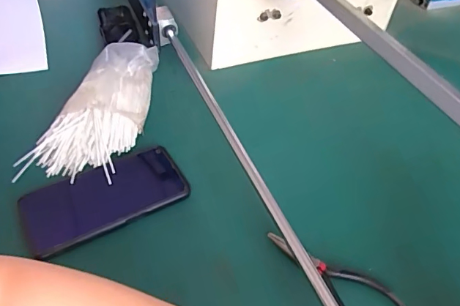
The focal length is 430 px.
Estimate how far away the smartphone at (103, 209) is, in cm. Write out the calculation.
Edges: (23, 233), (177, 165)
Actual size across the view ≈ 17.4 cm
Apparent size = √((177 - 23)² + (233 - 165)²) = 168 px
Depth = focal length · actual size / apparent size = 430 · 17.4 / 168 = 44.5 cm
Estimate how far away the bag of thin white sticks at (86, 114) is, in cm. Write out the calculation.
Edges: (11, 181), (156, 48)
Actual size across the view ≈ 24.0 cm
Apparent size = √((156 - 11)² + (181 - 48)²) = 197 px
Depth = focal length · actual size / apparent size = 430 · 24.0 / 197 = 52.4 cm
